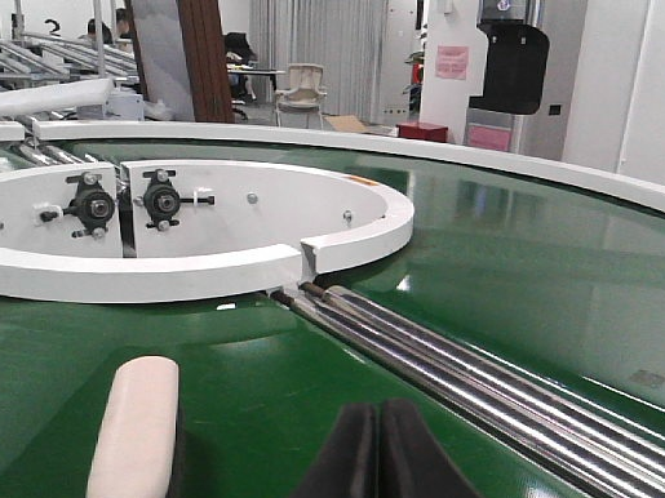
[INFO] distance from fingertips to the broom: 21 cm
